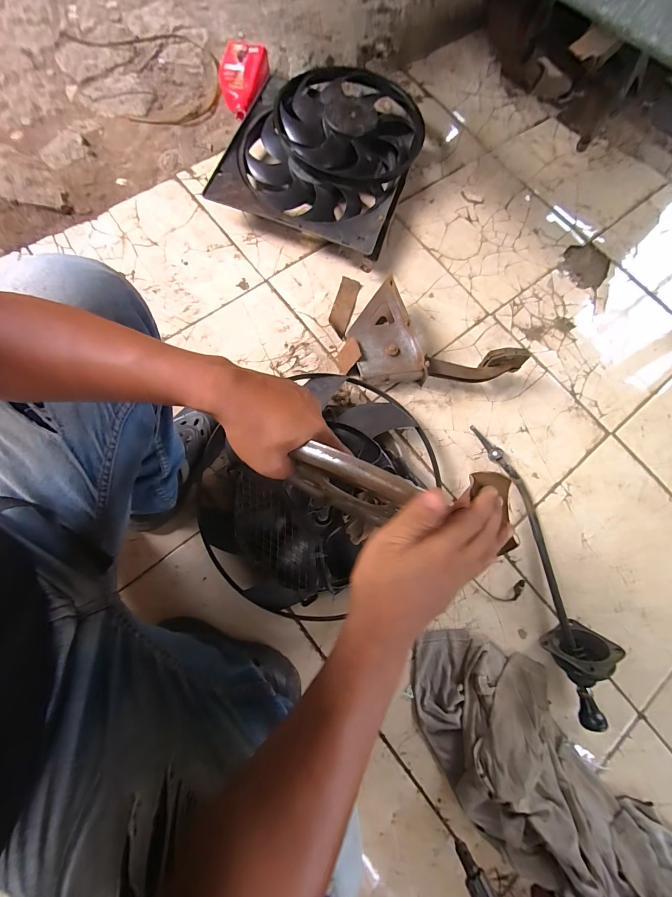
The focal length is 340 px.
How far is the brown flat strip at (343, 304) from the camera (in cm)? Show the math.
Edge pixels: (355, 280), (337, 336)
Real size ≈ 14.5 cm
Size in pixels = √((355 - 337)² + (336 - 280)²) = 59 px
Depth = focal length · real size / size in pixels = 340 · 14.5 / 59 = 83.6 cm
